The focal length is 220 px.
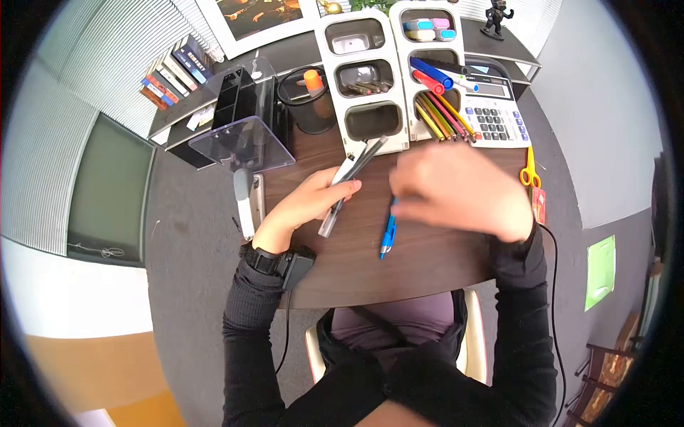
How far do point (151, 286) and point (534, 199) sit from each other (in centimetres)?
220.9

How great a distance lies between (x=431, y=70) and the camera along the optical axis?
245mm

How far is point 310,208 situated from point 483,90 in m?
0.408

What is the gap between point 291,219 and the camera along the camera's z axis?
0.268 metres

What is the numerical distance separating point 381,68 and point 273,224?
1.026 feet

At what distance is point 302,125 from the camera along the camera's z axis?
0.385m

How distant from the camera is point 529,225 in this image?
0.442 feet

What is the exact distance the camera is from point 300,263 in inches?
11.30

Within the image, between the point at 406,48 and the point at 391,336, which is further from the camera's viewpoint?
the point at 391,336

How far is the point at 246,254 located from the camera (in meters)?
0.275

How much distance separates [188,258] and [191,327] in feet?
1.646

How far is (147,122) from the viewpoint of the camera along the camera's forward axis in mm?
1293

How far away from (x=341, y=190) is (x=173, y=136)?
1.304m

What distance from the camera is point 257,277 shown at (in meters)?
0.270

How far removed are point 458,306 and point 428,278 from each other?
0.354 m

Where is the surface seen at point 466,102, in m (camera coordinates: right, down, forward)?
(0.250, -0.199, 0.323)

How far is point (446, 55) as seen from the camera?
281 mm

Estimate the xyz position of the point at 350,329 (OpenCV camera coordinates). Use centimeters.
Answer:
(3.7, 27.7, 44.2)

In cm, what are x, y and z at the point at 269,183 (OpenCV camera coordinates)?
(-11.6, -4.4, 38.2)
